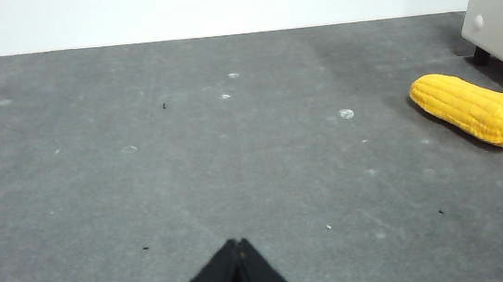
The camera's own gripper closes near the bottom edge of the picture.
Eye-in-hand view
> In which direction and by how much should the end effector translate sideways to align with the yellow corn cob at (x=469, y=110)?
Right by 20.7 centimeters.
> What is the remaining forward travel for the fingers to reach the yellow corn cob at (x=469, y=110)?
Roughly 26.7 centimeters.
